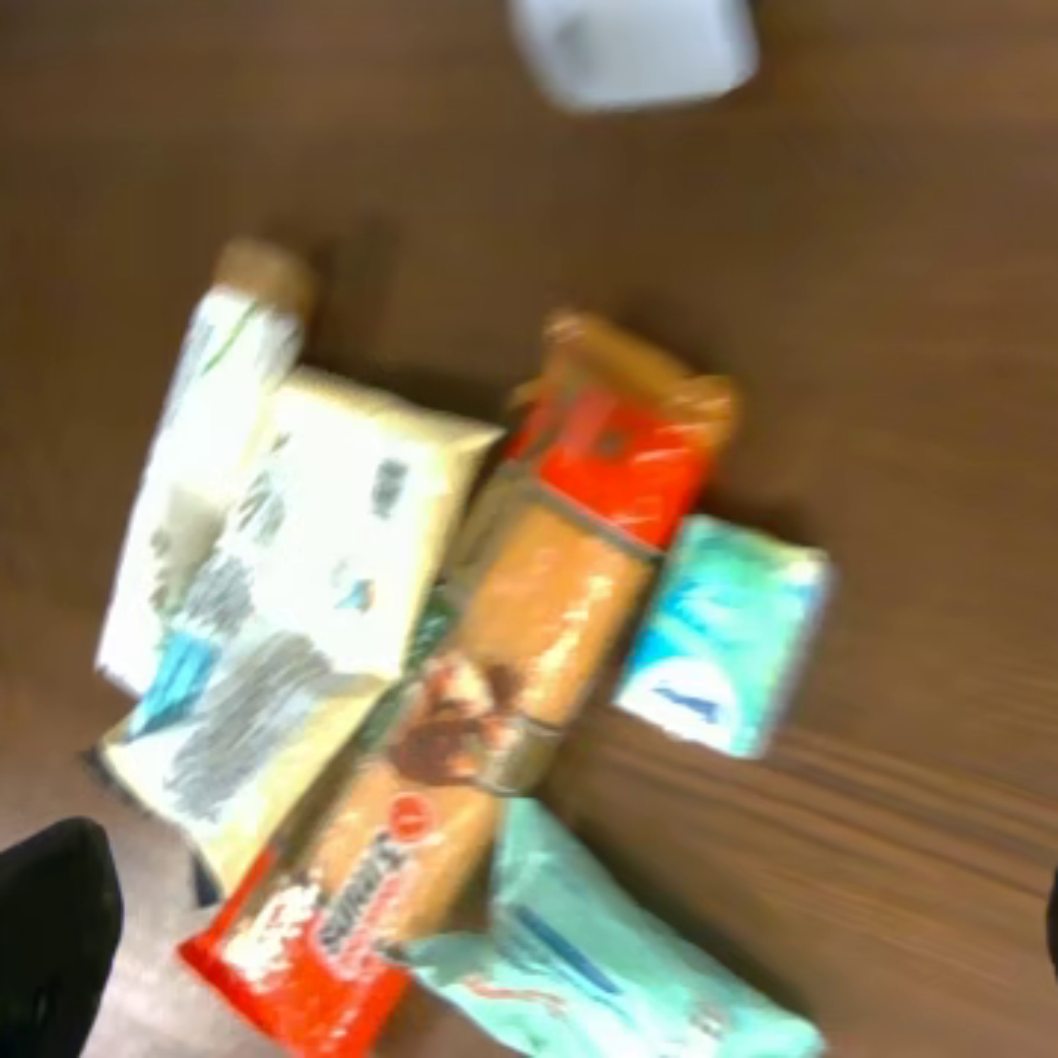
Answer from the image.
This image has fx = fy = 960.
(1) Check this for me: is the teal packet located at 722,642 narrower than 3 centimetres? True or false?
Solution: false
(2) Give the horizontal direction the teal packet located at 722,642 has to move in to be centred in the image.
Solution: left
